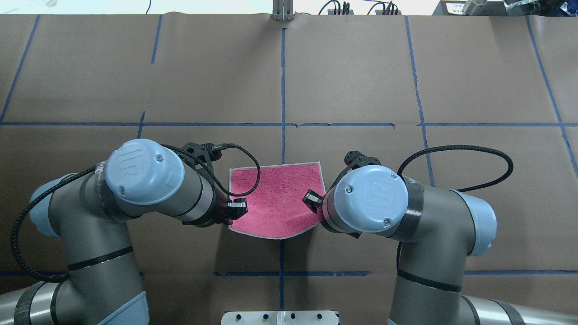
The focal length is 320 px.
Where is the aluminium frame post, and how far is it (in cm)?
(282, 10), 98.9 cm
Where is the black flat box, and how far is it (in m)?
(444, 8), 1.101 m
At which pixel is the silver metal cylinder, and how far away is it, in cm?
(472, 7), 107.9 cm
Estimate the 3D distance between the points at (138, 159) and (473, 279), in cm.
78.3
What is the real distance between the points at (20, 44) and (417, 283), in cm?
126.9
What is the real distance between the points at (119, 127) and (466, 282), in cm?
99.0
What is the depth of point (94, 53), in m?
0.979
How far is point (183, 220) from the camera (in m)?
0.475
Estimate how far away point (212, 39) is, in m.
1.001
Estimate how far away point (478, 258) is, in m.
0.771
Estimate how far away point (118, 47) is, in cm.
98.4
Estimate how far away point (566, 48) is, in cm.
100.2
